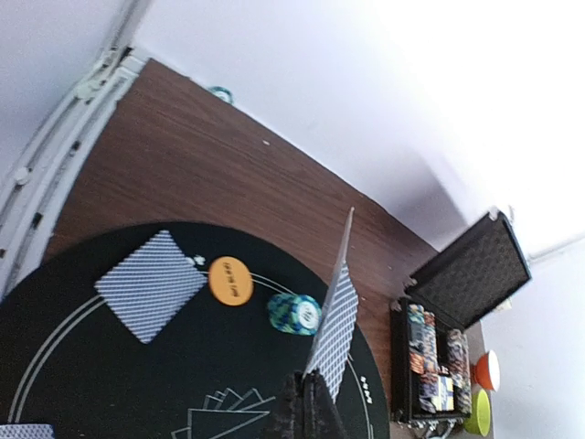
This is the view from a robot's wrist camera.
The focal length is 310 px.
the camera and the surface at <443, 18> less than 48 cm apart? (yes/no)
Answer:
Yes.
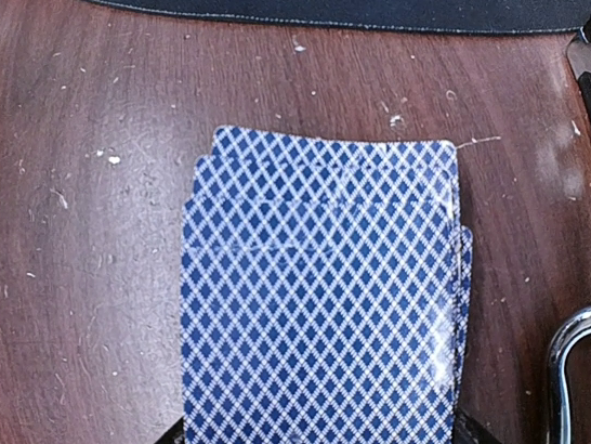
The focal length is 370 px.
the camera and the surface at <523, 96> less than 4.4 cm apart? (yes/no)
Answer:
No.
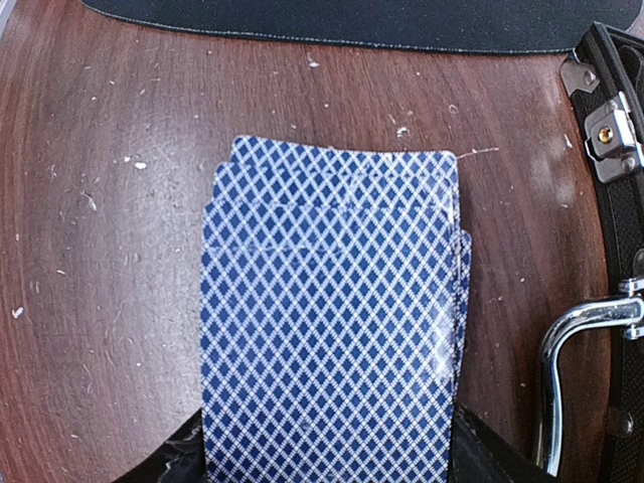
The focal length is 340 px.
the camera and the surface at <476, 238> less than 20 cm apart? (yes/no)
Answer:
Yes.
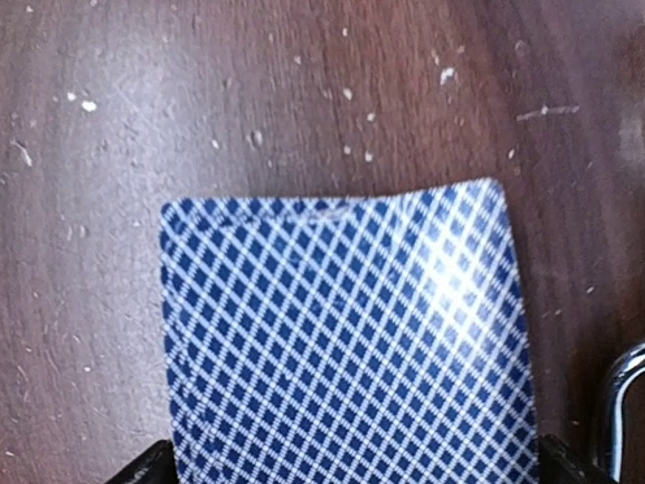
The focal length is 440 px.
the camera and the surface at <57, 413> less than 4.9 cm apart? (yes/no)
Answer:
No.
